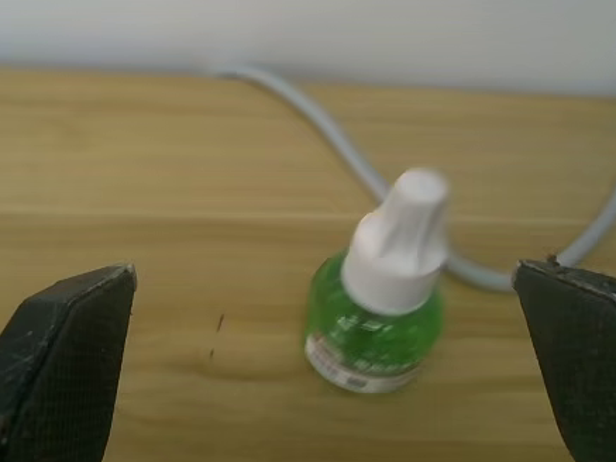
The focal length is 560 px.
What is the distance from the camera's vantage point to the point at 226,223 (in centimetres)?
22.7

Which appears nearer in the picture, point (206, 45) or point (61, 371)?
point (61, 371)

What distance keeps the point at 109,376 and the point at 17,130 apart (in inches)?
8.55

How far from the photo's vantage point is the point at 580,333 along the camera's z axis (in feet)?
0.27

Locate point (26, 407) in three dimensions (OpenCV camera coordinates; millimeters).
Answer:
(-31, 19, 59)

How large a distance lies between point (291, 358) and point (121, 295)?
0.10 metres

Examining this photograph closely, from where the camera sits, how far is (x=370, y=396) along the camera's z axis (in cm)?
17.6

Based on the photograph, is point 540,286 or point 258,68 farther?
point 258,68

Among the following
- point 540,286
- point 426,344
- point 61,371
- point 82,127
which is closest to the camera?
point 61,371

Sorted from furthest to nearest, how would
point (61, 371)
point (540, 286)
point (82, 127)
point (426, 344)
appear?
point (82, 127) > point (426, 344) > point (540, 286) > point (61, 371)

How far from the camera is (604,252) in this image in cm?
23.8

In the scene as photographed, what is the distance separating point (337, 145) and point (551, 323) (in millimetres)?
187

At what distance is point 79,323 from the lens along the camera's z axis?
2.89 inches

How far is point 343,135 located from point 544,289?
0.19m

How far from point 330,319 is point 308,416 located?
32mm

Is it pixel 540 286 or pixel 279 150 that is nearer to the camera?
pixel 540 286

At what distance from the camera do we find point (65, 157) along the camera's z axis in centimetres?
24.8

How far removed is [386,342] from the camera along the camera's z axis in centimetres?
15.8

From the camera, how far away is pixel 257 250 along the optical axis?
0.22m

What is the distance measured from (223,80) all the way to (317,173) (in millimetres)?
89

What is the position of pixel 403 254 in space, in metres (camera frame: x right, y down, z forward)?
(0.023, 0.006, 0.137)

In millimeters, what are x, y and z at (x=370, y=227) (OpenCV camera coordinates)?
(15, -1, 142)

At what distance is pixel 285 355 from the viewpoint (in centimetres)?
18.5
